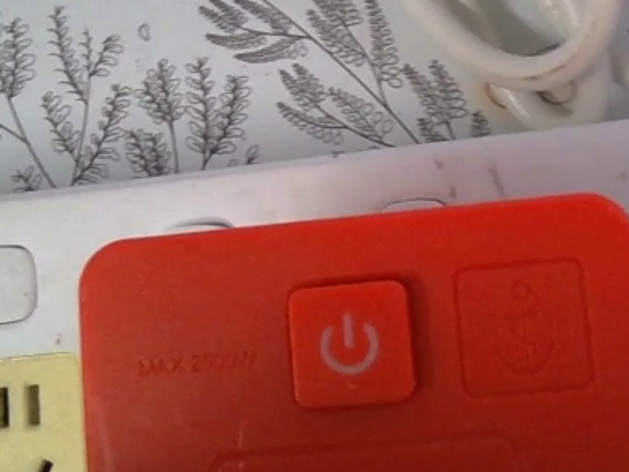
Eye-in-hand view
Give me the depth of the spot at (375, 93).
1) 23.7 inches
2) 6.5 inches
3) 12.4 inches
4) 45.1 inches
2) 6.5 inches
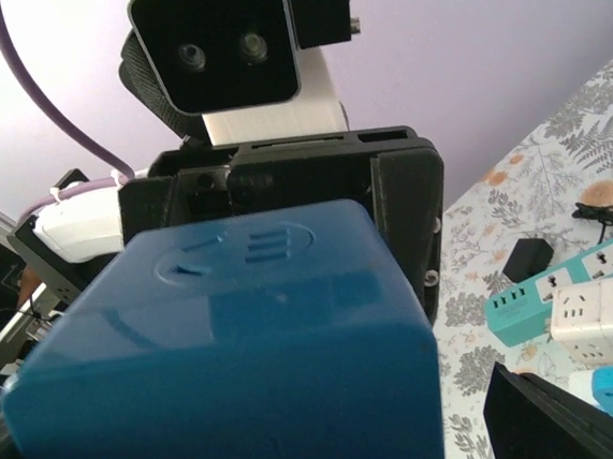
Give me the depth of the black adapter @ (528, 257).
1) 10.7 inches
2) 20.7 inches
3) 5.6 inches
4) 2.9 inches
2) 20.7 inches
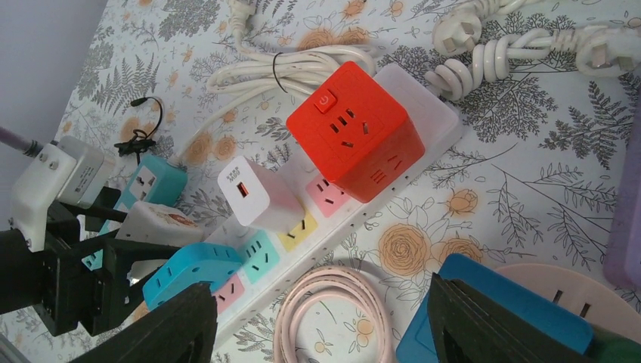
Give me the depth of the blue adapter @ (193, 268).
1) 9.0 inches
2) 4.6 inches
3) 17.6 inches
1) 9.0 inches
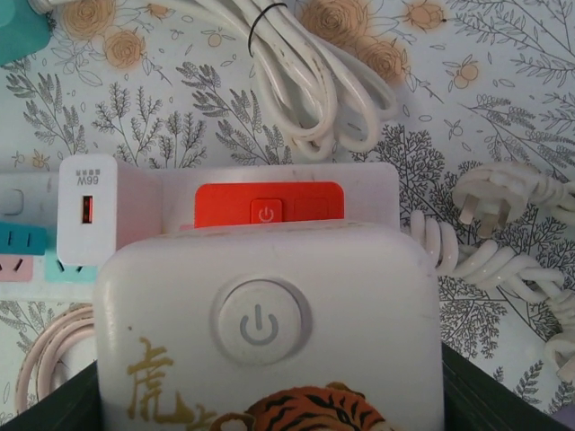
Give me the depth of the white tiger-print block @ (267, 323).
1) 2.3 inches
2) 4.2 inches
1) 2.3 inches
